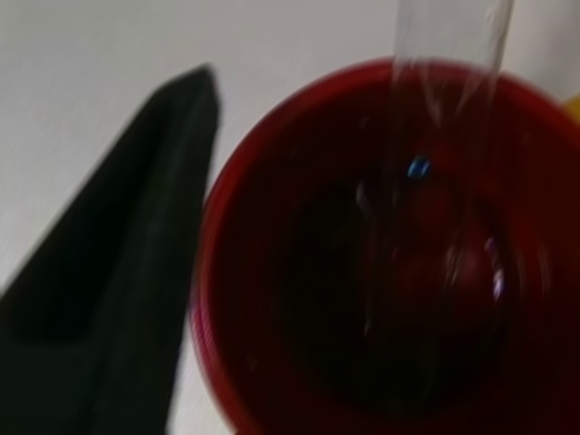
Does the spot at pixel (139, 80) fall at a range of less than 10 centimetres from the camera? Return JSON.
{"estimate": false}

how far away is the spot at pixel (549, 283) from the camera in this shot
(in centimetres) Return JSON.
{"estimate_cm": 16.9}

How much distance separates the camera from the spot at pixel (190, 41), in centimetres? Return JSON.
{"estimate_cm": 24.6}

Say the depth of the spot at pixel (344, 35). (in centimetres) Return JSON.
{"estimate_cm": 24.3}

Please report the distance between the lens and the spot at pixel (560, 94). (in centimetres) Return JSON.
{"estimate_cm": 23.7}

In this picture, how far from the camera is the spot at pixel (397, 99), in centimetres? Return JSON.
{"estimate_cm": 15.5}

